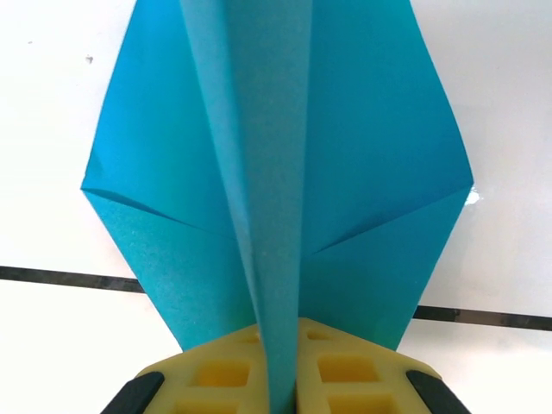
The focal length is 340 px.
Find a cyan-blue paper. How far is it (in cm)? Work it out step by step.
Location: (332, 217)
Edge pixels: (93, 206), (461, 206)
Apparent size = 461 - 93 = 368 px
Real size ≈ 9.2 cm
Depth = focal length · real size / apparent size = 340 · 9.2 / 368 = 8.5 cm
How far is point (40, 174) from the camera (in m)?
0.088
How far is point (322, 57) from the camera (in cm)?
7.8
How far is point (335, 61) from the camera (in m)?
0.078
